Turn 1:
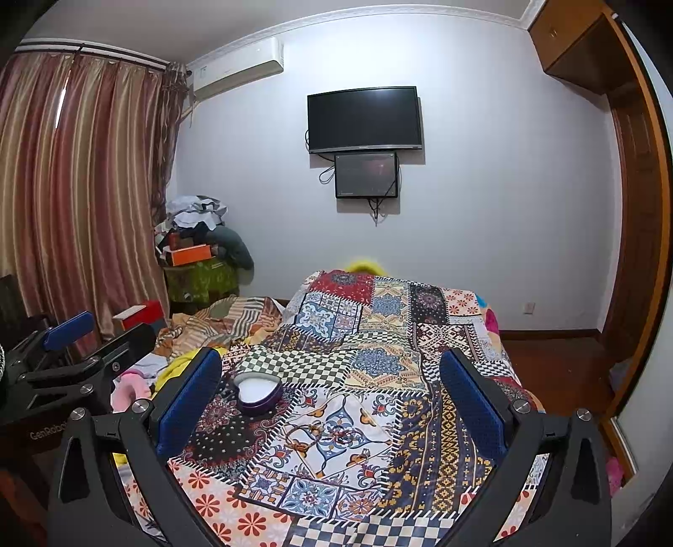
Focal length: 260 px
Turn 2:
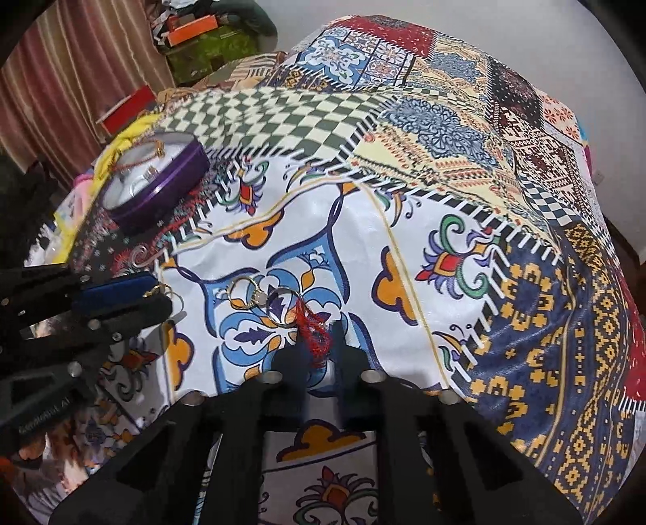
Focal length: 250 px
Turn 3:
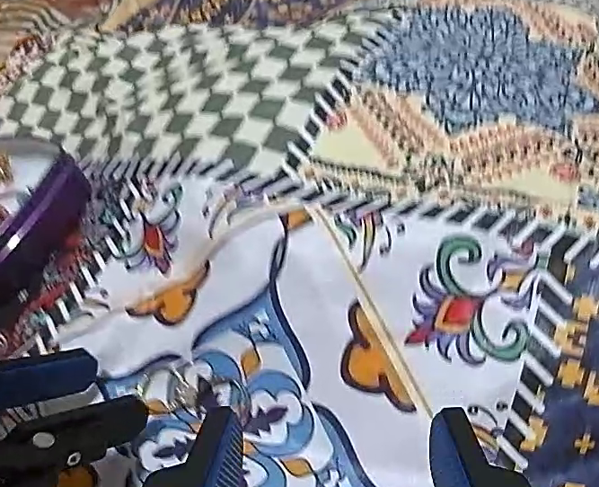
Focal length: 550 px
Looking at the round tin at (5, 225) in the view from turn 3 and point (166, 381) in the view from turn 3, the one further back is the round tin at (5, 225) in the view from turn 3.
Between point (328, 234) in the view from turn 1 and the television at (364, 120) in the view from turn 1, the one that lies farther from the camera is point (328, 234) in the view from turn 1.
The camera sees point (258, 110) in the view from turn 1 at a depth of 5 feet.
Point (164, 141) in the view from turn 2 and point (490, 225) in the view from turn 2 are 1 foot apart.
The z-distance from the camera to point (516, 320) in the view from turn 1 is 5 feet.
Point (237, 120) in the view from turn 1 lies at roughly 6 feet from the camera.
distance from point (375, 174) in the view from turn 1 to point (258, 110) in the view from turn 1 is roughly 3 feet
